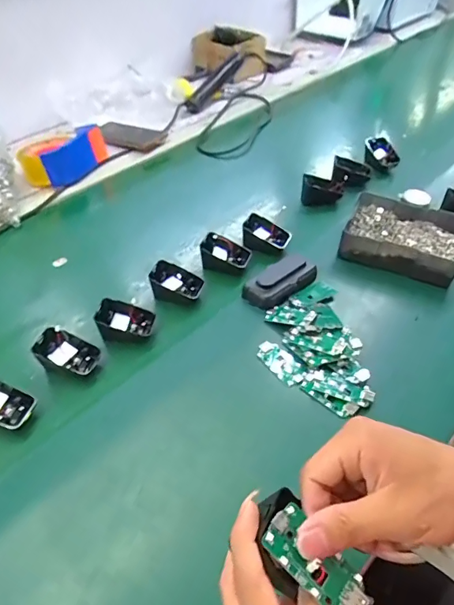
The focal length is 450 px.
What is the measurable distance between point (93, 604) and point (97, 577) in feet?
0.066

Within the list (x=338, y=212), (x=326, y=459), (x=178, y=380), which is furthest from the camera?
(x=338, y=212)

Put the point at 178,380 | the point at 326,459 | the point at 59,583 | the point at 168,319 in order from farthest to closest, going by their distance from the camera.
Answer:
1. the point at 168,319
2. the point at 178,380
3. the point at 59,583
4. the point at 326,459

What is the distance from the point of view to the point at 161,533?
0.386 m

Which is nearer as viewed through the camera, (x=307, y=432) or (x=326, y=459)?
(x=326, y=459)

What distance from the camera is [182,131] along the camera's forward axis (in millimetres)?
1062

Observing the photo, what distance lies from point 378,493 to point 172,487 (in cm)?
23.5

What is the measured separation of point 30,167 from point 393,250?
2.025ft

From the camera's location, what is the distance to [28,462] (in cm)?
44.1

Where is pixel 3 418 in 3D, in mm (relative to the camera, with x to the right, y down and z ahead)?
(-233, 122, 455)

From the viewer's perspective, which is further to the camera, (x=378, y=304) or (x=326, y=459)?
(x=378, y=304)

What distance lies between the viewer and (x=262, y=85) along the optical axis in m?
1.244

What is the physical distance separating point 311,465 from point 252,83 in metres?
1.168

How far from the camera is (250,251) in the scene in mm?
664

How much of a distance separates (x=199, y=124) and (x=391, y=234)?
570 millimetres

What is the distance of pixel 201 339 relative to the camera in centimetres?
56.2

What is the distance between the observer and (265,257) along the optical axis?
0.665m

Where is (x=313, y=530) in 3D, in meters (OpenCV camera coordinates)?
(0.047, 0.124, 0.232)

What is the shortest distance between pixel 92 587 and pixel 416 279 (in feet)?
1.773

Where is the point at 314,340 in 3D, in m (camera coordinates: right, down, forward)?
(0.101, 0.046, 0.521)

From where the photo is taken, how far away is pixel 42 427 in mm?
462

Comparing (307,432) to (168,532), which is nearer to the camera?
(168,532)

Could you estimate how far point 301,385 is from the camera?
1.622ft
